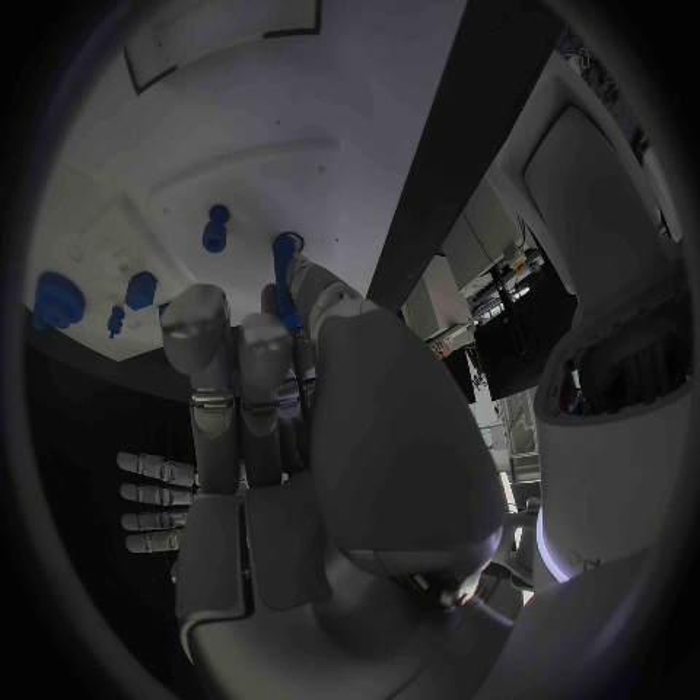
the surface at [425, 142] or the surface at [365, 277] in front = The surface at [425, 142].
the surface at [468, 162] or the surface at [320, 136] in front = The surface at [320, 136].
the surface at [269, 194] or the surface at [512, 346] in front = The surface at [269, 194].
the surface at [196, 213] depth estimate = 0.085 m.
